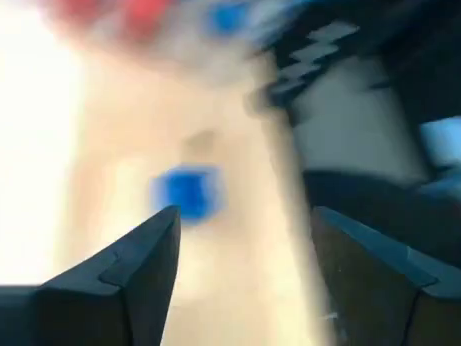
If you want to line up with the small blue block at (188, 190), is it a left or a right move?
left
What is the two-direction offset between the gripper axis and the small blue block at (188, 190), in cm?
left 2.9 centimetres / down 3.5 centimetres
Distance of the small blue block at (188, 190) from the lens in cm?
22.4 centimetres
